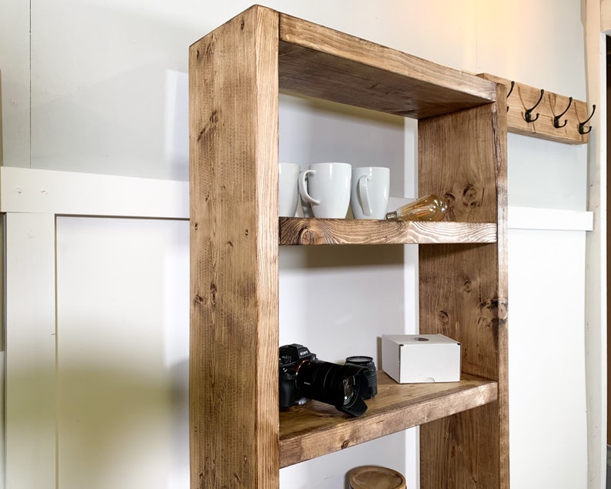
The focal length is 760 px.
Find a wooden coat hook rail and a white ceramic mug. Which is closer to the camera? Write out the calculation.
Wooden coat hook rail: at (545, 113), depth: about 207.5 cm
White ceramic mug: at (327, 189), depth: about 135.2 cm
Depths: 135.2 < 207.5
Answer: white ceramic mug
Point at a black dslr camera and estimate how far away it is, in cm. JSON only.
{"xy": [320, 381], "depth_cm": 131.2}
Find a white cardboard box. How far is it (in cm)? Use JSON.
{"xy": [421, 358], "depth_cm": 152.2}
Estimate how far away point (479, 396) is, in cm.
149.5
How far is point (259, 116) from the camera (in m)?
1.182
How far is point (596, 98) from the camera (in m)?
2.249
